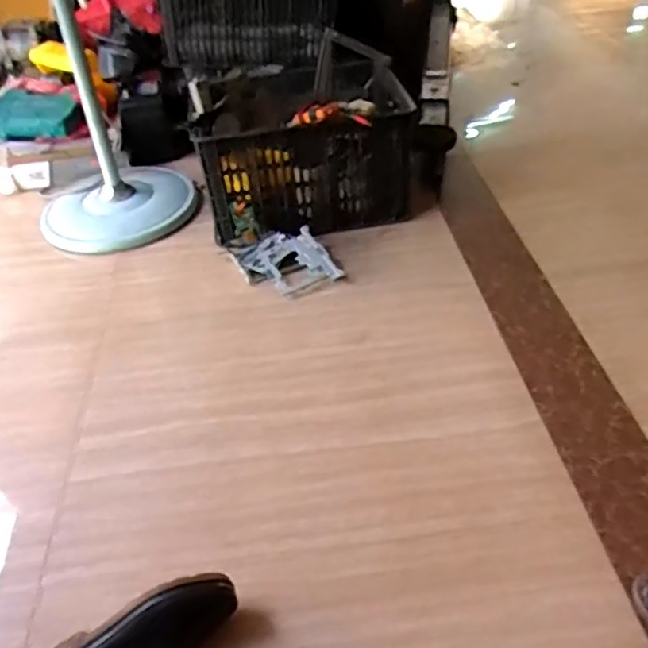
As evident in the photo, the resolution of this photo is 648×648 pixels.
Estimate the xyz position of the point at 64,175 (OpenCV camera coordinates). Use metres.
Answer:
(-0.782, -0.449, 1.862)

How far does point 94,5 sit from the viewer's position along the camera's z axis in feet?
7.002

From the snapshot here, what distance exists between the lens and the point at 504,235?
1.452 m

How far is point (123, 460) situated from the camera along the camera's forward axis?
1.024 metres

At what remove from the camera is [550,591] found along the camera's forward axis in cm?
83.3

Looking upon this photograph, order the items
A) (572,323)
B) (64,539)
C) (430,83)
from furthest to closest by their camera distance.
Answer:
(430,83) → (572,323) → (64,539)

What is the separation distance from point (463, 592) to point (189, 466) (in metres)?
0.462

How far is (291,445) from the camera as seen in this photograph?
1.037 metres

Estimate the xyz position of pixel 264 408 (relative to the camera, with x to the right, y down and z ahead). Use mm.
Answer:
(-106, 150, 1095)

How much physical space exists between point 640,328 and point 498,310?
0.272 metres

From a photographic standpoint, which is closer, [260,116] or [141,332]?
[141,332]

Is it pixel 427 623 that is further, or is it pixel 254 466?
pixel 254 466

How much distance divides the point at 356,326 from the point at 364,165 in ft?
1.435

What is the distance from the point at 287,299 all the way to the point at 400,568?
643 millimetres

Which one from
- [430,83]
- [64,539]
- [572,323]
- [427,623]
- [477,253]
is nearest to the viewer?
[427,623]

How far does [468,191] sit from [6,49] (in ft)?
5.338

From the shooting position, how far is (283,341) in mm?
1222

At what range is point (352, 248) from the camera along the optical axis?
1471 mm

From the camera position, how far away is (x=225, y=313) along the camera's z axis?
130.3cm

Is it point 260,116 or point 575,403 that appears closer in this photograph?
point 575,403

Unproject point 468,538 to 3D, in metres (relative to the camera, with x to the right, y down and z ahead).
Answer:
(0.210, 0.312, 0.901)

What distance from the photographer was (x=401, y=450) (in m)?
1.030

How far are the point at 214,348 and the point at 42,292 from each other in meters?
0.465
